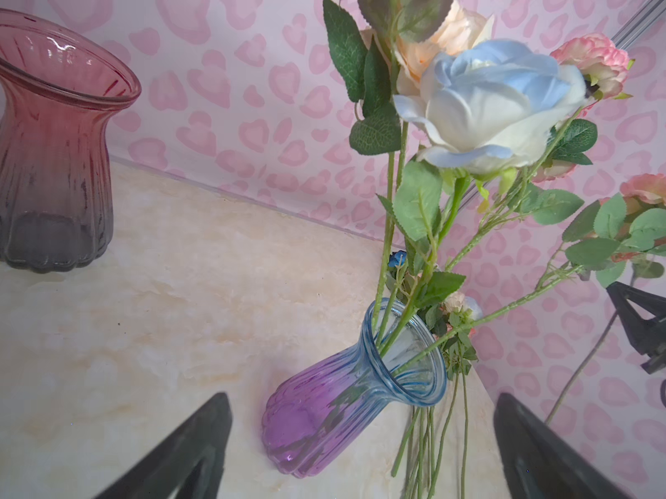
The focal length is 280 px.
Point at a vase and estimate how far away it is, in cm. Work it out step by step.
Position in the image: (44, 203)
Edges: (55, 24), (55, 270)
Apparent span = 270 - 24 = 246 px
Real span ≈ 22.6 cm
Distance from the camera = focal length * real span / apparent span = 280 * 22.6 / 246 = 25.7 cm
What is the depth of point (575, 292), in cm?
68.3
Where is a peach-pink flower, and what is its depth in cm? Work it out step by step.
Position in the image: (591, 50)
Edges: (571, 39), (623, 83)
Apparent span = sqrt((623 - 571)^2 + (83 - 39)^2) = 68 px
Real span ≈ 6.5 cm
Distance from the camera = focal length * real span / apparent span = 280 * 6.5 / 68 = 26.8 cm
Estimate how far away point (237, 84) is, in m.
0.476
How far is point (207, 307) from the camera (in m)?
0.400
